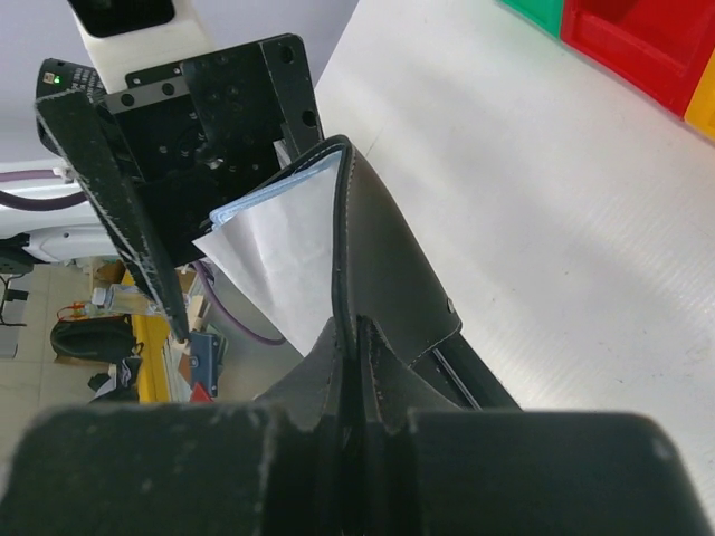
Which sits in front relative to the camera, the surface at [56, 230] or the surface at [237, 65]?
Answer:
The surface at [237, 65].
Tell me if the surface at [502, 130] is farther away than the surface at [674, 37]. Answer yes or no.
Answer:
Yes.
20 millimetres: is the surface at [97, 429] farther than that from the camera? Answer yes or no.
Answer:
Yes.
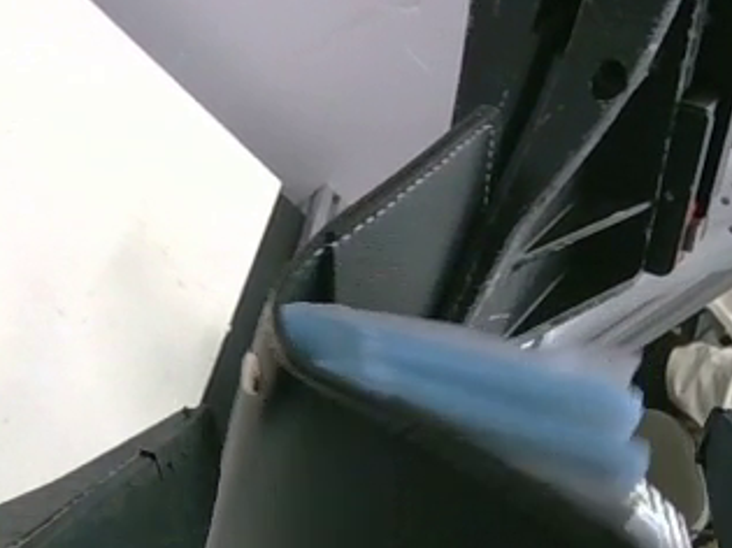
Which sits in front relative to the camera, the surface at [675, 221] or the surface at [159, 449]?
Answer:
The surface at [159, 449].
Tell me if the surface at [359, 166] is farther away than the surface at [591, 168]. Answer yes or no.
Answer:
Yes.
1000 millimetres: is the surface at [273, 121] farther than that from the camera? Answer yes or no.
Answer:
No.
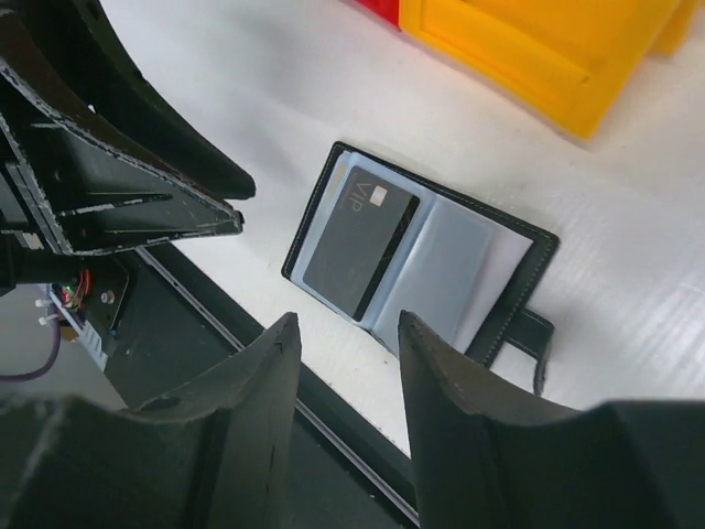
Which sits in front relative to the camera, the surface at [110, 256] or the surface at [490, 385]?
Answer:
The surface at [490, 385].
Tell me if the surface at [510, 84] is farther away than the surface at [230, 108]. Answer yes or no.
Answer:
No.
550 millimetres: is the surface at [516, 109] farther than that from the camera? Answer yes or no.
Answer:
No.
